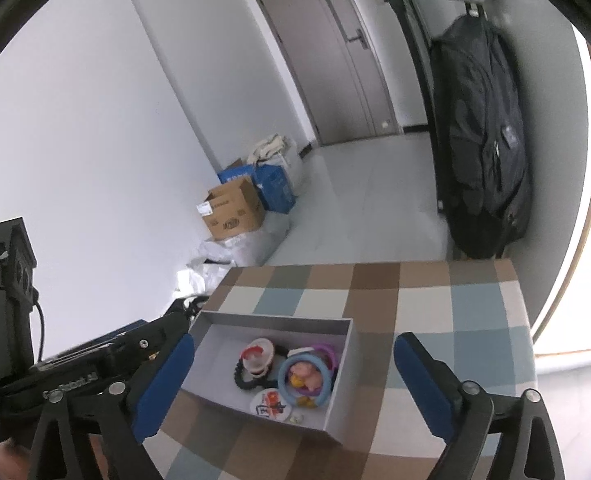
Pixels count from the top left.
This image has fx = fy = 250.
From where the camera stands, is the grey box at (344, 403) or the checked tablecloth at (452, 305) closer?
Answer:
The grey box is the nearer one.
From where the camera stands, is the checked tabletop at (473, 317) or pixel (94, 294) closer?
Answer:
The checked tabletop at (473, 317) is the nearer one.
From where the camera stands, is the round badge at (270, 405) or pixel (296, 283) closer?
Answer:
The round badge at (270, 405) is the nearer one.
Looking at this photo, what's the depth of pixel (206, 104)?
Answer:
131.9 centimetres or so.
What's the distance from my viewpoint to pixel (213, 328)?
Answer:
About 28.6 centimetres.
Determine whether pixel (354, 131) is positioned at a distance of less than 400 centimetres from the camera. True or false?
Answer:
True.
